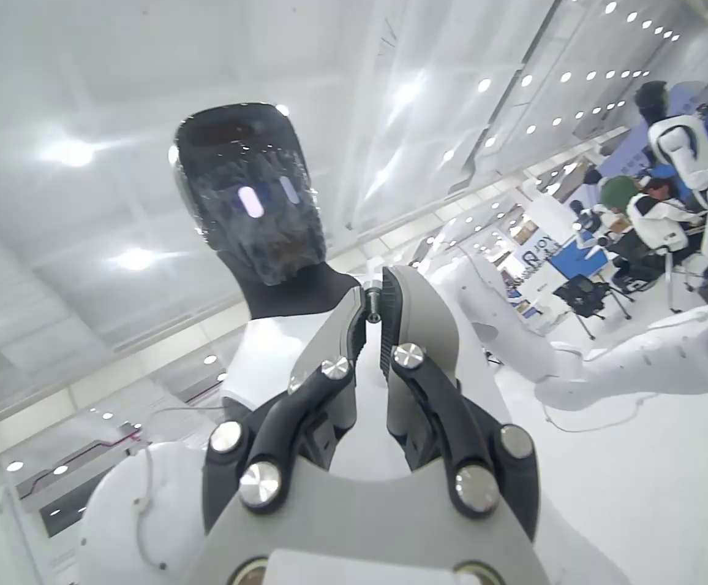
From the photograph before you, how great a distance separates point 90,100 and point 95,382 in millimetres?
3862

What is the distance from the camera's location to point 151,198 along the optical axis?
3.37 meters

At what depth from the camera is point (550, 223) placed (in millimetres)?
4908

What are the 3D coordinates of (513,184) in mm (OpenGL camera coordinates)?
(3496, 2344, -6090)

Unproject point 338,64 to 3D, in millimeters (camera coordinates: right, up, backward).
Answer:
(-155, 2670, -3290)

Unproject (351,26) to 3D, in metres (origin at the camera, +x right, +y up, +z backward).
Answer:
(-0.019, 2.931, -3.042)

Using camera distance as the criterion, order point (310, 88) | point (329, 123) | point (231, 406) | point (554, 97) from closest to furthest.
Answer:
1. point (231, 406)
2. point (310, 88)
3. point (329, 123)
4. point (554, 97)

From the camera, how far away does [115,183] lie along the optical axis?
10.040 ft

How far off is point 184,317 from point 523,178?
23.878 ft

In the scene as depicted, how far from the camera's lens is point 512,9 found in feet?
11.76

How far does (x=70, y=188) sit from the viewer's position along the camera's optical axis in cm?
285.6

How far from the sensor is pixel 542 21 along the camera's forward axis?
3909 millimetres

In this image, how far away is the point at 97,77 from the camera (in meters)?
2.38

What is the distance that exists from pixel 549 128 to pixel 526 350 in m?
7.49

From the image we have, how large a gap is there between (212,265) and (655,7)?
29.090ft

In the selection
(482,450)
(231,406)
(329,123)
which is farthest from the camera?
(329,123)

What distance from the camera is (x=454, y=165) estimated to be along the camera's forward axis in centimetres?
554.2

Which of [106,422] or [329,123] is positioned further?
[106,422]

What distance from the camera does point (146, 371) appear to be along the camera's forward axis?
4.46 meters

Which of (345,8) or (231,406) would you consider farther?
(345,8)

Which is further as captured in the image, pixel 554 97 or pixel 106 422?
pixel 554 97

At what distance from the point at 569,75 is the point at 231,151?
23.563ft

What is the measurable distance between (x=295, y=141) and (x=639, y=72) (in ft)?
29.92
